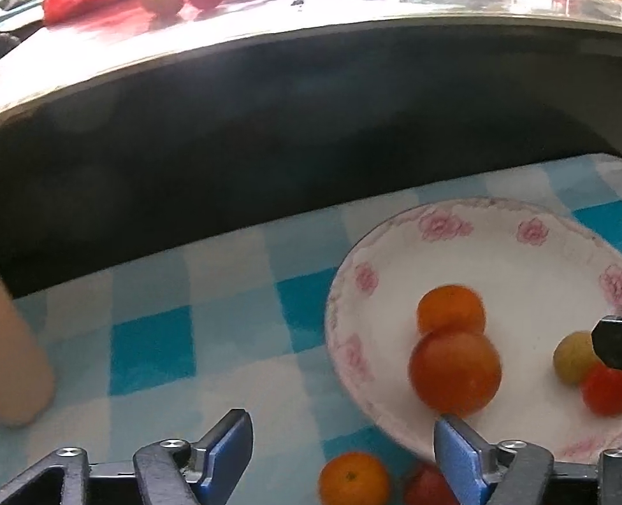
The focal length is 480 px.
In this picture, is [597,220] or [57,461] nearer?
[57,461]

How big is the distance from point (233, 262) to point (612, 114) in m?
0.33

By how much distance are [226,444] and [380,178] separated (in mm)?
249

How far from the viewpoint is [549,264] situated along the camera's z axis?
0.873 feet

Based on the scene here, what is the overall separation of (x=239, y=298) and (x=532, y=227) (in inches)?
7.42

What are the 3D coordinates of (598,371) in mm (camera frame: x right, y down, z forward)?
(134, 53, 189)

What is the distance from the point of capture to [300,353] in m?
0.26

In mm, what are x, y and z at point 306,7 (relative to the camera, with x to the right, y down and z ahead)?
(-5, -160, 282)

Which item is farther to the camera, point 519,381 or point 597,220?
point 597,220

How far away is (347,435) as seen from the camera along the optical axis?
0.714 ft

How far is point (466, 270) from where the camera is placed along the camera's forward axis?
10.79 inches

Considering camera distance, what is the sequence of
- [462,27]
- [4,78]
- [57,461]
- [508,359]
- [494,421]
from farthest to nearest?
1. [4,78]
2. [462,27]
3. [508,359]
4. [494,421]
5. [57,461]

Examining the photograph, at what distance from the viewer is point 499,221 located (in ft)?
0.93

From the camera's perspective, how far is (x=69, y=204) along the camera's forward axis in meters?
0.28

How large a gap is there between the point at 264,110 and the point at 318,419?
0.577 feet

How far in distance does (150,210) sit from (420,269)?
176 millimetres

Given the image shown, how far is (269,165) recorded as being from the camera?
11.84 inches

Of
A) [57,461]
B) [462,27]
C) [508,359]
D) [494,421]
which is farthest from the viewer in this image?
[462,27]

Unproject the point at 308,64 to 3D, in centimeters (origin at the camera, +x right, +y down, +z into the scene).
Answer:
(-0.3, -10.7, 25.6)

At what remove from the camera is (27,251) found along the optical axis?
29.3cm

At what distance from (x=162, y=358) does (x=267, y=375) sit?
6.5 cm

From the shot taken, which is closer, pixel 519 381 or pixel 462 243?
pixel 519 381

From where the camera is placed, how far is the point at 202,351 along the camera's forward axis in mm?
265
